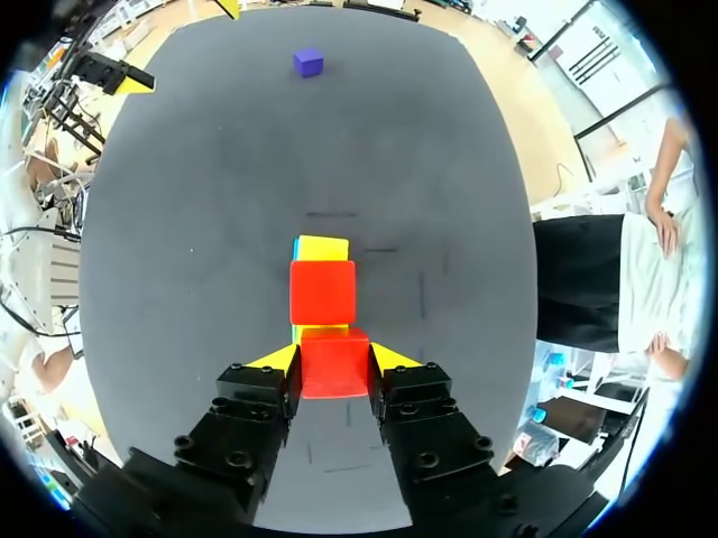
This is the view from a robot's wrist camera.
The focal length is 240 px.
### How much is the distance from the surface at 408,272 to the red cube seen at 332,379 (centimeters)?
Around 16.8 cm.

### How much is the distance from the surface at 199,396 to the surface at 240,176 (centimeters)?
Around 24.5 cm.

### How much is the distance from the surface at 162,211 to the surface at 210,168 (centimeters)?
Around 7.5 cm.

